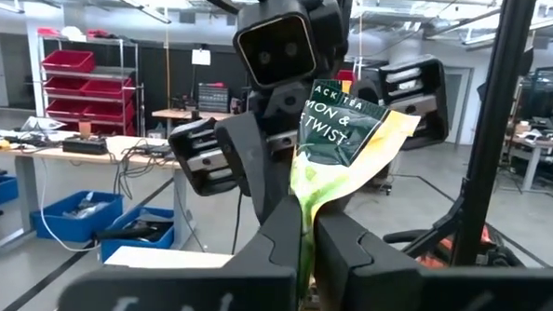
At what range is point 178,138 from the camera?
216 mm

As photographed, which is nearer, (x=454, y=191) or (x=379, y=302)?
(x=379, y=302)

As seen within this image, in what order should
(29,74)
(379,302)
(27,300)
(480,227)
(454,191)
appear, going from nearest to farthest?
1. (379,302)
2. (480,227)
3. (27,300)
4. (454,191)
5. (29,74)

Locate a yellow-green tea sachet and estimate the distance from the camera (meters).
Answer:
(343,136), 0.100 meters

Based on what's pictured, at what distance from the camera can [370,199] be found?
3635 mm

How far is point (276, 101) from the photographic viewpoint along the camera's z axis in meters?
0.21

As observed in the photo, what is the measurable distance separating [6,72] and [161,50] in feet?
7.44

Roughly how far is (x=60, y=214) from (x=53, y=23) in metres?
3.67

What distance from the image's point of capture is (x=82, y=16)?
15.114 ft

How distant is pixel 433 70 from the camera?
7.11 inches

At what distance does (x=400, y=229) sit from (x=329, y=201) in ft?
10.18

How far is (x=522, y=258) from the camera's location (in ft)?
8.30

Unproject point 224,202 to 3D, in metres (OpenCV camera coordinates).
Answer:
(-0.563, 0.512, 3.282)

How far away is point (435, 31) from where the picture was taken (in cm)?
493.1

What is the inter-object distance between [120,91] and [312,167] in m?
4.78

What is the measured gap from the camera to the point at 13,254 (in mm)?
2100

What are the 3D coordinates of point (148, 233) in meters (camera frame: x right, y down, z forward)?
(-0.934, 0.568, 2.187)

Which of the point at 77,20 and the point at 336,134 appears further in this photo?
the point at 77,20
